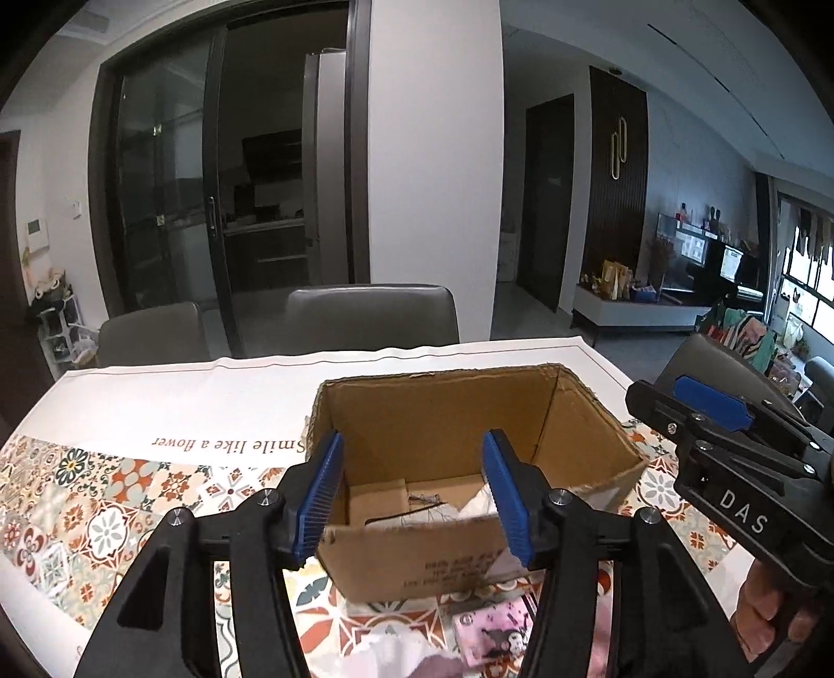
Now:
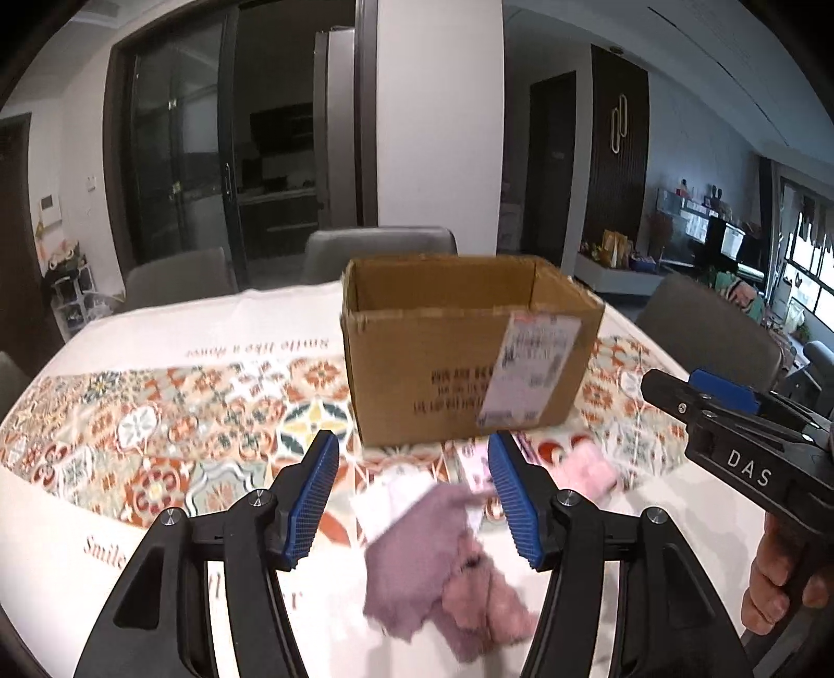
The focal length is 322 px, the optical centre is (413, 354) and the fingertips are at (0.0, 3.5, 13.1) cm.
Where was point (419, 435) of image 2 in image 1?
[411, 594]
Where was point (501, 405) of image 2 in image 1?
[508, 569]
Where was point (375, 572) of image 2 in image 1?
out of view
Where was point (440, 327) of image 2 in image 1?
[434, 537]
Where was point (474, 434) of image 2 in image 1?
[474, 586]
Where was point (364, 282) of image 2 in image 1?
[338, 410]
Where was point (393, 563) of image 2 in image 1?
out of view
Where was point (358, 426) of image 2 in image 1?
[339, 590]
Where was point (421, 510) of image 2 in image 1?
out of view
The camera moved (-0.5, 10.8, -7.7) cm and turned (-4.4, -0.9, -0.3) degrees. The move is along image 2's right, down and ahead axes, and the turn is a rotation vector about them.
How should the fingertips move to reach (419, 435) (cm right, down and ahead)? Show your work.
Same point in image 1: (411, 594)
Lens distortion: too large to triangulate
Depth: about 30.8 cm
Right of the camera: about 0.6 cm
Down from the camera: about 7.9 cm
Offset = (right, down, depth) - fingertips = (0.6, 7.9, 30.8) - (0.0, 3.5, 13.1) = (0.6, 4.4, 17.7) cm
If I closed now, would that point be between the fingertips? no
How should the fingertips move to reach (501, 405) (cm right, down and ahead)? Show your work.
Same point in image 1: (508, 569)
Lens distortion: too large to triangulate
Depth: about 29.8 cm
Right of the camera: about 8.5 cm
Down from the camera: about 4.9 cm
Offset = (right, down, depth) - fingertips = (8.5, 4.9, 29.8) - (0.0, 3.5, 13.1) = (8.5, 1.4, 16.7) cm
If I closed now, would that point be between the fingertips? no
